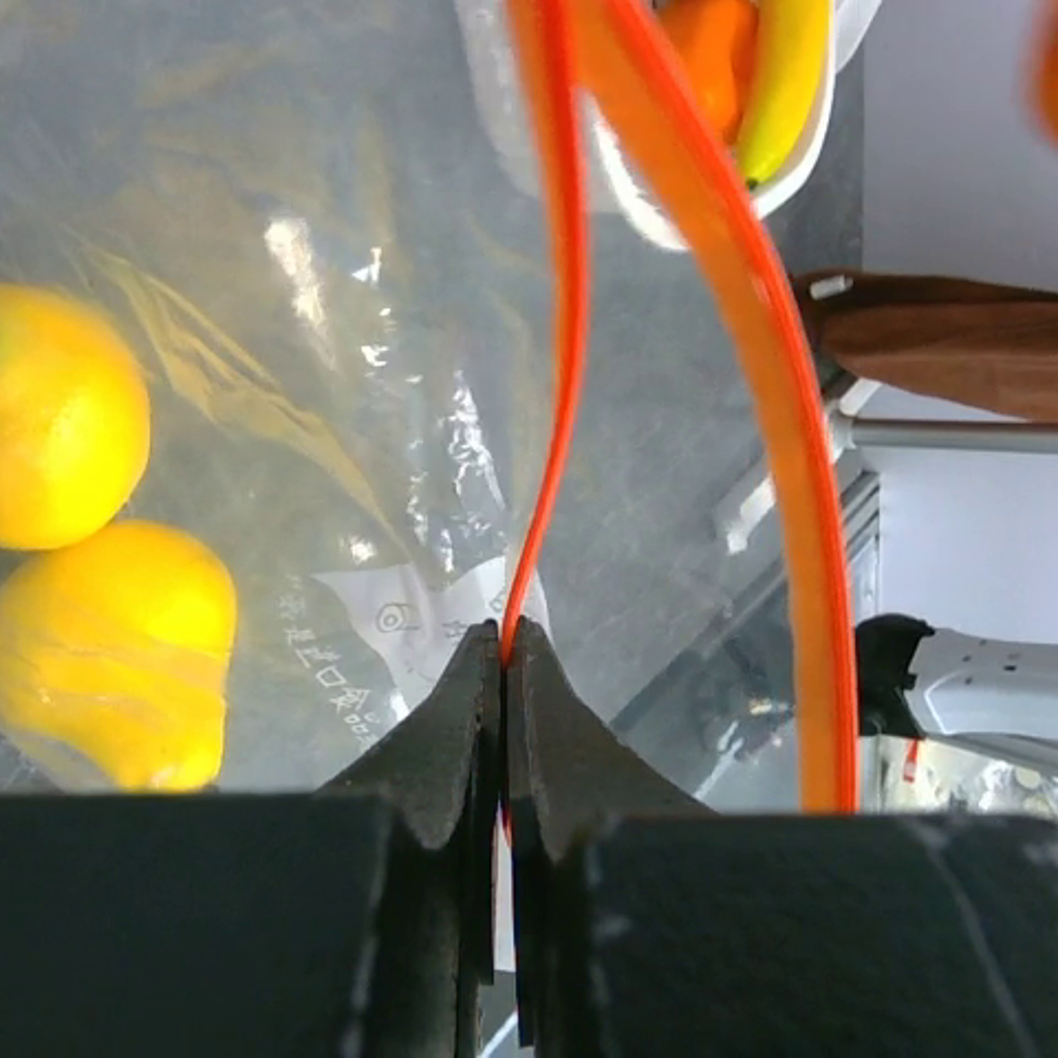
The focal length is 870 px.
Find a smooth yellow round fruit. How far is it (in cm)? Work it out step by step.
Pixel: (5, 402)
Edge pixels: (8, 285), (8, 547)
Apparent span = 547 − 285 = 262 px
True span ≈ 7.1 cm
Depth = focal length × true span ÷ apparent span = 870 × 7.1 ÷ 262 = 23.6 cm
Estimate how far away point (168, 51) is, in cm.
29.1
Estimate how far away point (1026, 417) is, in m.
0.642
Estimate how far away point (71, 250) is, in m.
0.279
